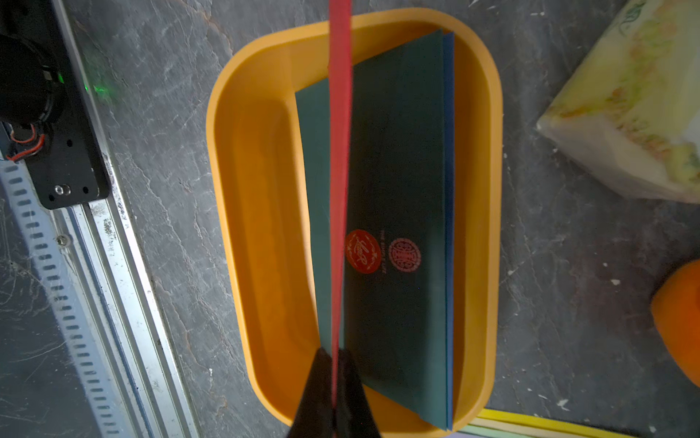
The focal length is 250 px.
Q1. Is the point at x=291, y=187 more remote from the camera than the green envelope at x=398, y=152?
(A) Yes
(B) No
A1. (A) Yes

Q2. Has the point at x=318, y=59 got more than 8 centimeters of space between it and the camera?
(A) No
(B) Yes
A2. (B) Yes

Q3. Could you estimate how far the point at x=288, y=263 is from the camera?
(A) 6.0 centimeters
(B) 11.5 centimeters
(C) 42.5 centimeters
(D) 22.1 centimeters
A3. (D) 22.1 centimeters

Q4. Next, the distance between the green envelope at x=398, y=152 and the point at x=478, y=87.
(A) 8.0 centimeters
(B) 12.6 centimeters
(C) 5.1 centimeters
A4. (C) 5.1 centimeters

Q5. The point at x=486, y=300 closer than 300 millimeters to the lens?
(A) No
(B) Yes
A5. (B) Yes

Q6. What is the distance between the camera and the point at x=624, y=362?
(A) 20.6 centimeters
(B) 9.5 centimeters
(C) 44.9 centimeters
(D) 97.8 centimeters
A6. (A) 20.6 centimeters

